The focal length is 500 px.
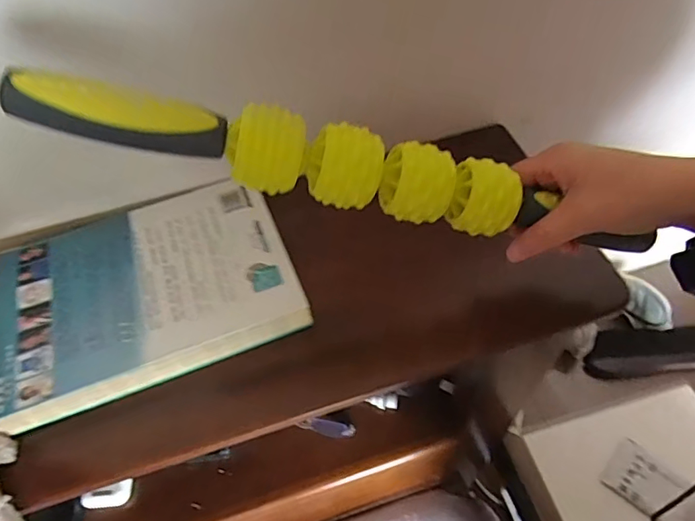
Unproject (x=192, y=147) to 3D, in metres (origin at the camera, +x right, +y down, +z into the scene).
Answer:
(-0.087, -0.063, 0.282)

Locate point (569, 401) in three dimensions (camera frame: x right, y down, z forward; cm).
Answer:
(36.2, 23.1, 81.1)

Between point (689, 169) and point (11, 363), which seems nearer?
point (689, 169)

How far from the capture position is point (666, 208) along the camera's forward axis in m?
0.32

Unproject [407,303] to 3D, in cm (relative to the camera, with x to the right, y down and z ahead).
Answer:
(5.7, 4.1, 47.6)

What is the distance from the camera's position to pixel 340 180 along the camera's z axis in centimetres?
29.8

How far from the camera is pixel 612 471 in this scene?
0.75 meters

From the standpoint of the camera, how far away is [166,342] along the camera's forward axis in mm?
375

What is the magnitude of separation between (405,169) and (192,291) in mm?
204

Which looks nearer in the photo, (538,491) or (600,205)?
(600,205)

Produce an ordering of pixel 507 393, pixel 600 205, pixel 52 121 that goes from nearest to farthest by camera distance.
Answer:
1. pixel 52 121
2. pixel 600 205
3. pixel 507 393

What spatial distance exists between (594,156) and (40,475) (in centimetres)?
44.2

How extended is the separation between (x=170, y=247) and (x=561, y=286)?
1.166ft

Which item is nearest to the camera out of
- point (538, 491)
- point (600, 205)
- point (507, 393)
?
point (600, 205)

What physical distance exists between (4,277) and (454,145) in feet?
1.44

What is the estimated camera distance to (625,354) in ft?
2.75

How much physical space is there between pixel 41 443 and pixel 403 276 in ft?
1.06

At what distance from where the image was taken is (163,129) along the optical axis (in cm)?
26.9

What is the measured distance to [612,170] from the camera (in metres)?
0.32

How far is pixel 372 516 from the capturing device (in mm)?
817

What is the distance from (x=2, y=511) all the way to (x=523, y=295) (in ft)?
1.44

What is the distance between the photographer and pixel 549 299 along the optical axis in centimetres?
46.6

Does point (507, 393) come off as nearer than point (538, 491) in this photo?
No
